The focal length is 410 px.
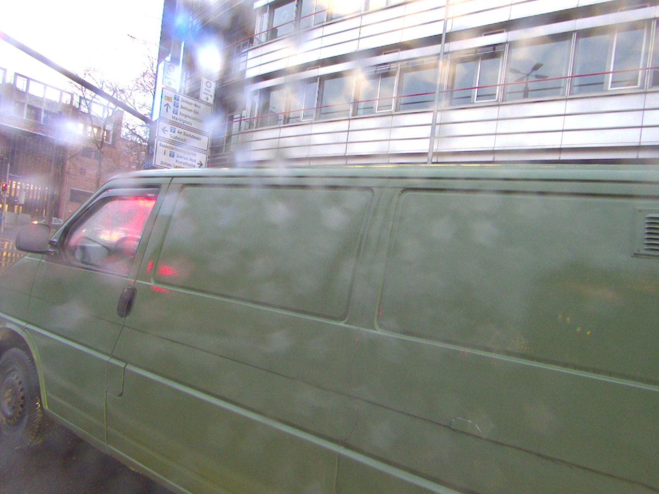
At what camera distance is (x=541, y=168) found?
145 centimetres

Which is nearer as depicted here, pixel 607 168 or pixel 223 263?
pixel 607 168

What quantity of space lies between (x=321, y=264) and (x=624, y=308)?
0.91m

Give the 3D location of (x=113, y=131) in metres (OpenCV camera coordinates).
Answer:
(-7.85, -4.02, 14.67)

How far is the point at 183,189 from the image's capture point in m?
2.14

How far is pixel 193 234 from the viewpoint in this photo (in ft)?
6.59

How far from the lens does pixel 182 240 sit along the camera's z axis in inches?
79.2

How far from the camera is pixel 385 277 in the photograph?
1465 millimetres

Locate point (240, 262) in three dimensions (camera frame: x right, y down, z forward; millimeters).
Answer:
(-370, 63, 1680)

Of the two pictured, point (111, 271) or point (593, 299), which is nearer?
point (593, 299)

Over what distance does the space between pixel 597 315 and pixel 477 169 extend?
592 millimetres

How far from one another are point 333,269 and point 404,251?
0.26m

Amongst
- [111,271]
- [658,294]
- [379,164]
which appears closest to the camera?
[658,294]

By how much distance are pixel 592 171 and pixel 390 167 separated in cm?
69

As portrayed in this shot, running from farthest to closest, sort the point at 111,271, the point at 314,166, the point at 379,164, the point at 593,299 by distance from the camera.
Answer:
the point at 111,271 → the point at 314,166 → the point at 379,164 → the point at 593,299

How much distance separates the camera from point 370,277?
1.54 metres

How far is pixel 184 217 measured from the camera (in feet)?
6.76

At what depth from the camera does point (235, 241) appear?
1759 mm

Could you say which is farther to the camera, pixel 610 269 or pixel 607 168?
pixel 607 168

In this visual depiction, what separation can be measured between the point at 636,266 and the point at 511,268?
33 centimetres

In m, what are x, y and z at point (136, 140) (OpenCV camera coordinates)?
(-7.17, -3.78, 15.06)

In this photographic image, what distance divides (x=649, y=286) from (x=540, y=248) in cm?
26

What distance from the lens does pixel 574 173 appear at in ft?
4.31
